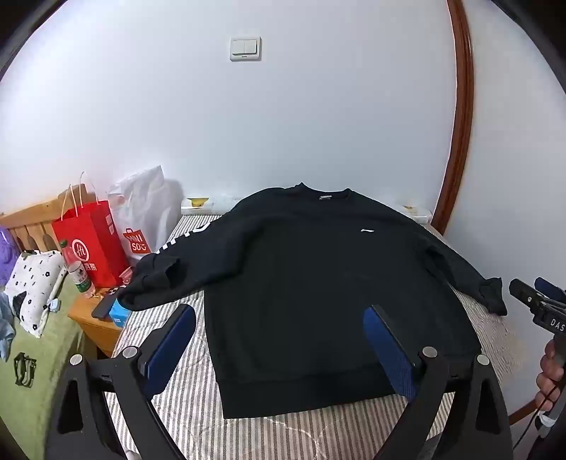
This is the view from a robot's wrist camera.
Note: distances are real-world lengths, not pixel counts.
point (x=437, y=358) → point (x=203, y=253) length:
46.8 cm
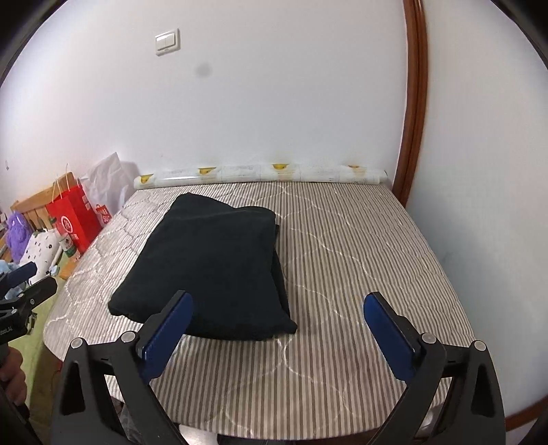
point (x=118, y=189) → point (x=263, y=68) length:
66.8 cm
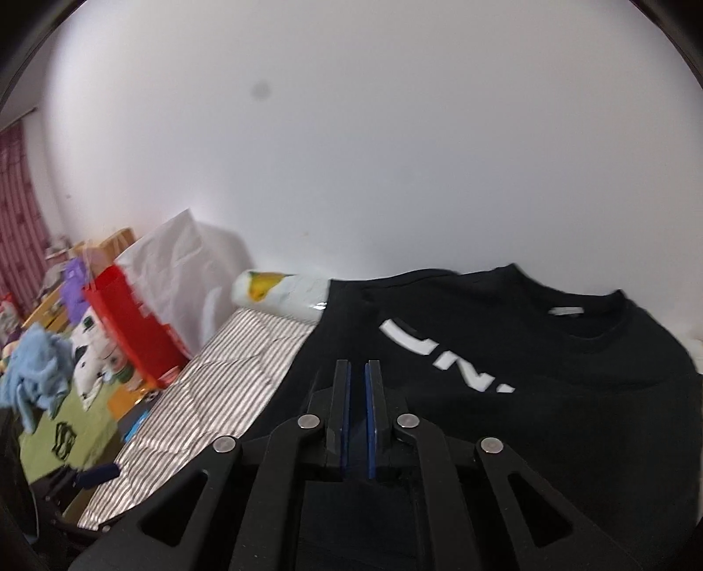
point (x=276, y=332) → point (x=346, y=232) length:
16.8 cm
